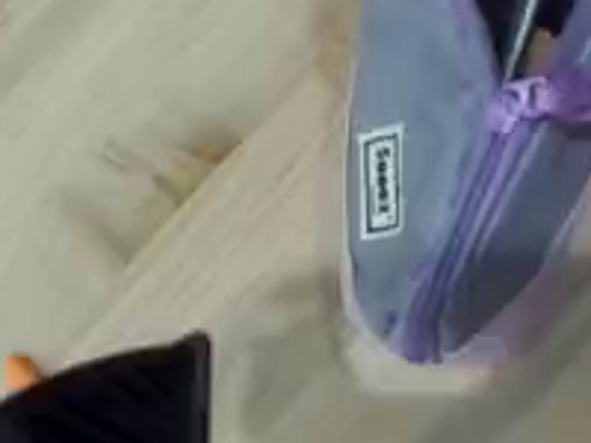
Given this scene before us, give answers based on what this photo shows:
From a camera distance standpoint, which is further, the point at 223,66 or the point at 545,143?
the point at 223,66

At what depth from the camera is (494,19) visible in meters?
0.420

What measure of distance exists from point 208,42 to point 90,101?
0.057 metres

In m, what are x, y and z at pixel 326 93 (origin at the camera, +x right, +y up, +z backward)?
(0.012, 0.053, -0.452)

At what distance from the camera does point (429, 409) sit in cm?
43.3

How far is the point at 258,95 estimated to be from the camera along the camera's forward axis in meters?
0.456

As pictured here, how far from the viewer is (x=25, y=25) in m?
0.474

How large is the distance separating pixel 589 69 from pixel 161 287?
0.195 metres

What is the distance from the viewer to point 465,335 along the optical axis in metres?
0.395

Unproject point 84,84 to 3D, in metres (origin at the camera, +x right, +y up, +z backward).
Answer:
(-0.092, 0.060, -0.467)

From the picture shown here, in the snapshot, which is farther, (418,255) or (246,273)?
(246,273)

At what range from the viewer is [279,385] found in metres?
0.441

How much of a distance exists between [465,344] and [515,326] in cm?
3.8

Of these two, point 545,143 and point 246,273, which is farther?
point 246,273

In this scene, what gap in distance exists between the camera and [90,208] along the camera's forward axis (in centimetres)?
46.0

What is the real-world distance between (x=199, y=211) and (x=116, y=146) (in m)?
0.047

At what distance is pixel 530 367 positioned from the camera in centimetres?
43.0

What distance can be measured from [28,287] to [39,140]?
0.213 ft

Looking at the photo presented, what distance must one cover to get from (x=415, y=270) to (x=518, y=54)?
4.05 inches

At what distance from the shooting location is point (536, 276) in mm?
434

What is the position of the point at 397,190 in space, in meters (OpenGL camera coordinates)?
(0.034, 0.010, -0.374)
